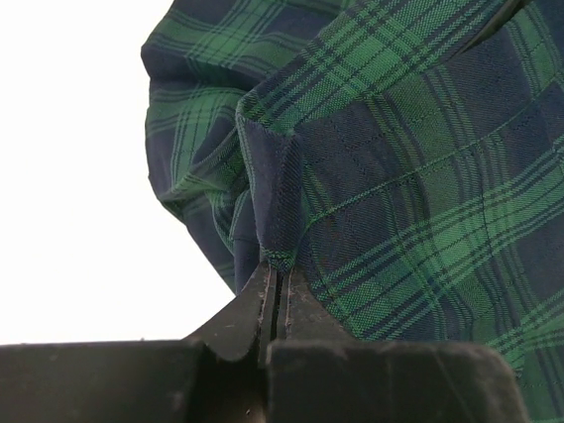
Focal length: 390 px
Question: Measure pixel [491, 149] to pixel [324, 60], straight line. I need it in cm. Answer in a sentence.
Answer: Measured point to point, pixel [491, 149] and pixel [324, 60] are 9.0 centimeters apart.

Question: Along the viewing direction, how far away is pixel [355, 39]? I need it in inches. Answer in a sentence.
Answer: The camera is separated from pixel [355, 39] by 6.6 inches.

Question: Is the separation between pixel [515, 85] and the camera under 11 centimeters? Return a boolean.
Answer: False

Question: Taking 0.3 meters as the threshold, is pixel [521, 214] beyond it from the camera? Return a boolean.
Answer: False

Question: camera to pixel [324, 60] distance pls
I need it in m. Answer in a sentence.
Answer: Pixel [324, 60] is at a depth of 0.166 meters.

